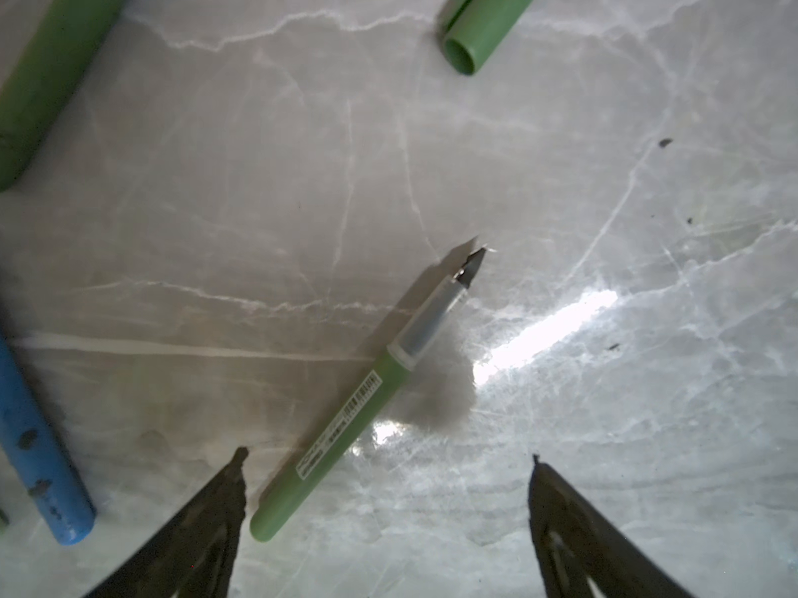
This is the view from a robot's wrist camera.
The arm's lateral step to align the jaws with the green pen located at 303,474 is 3 centimetres left.
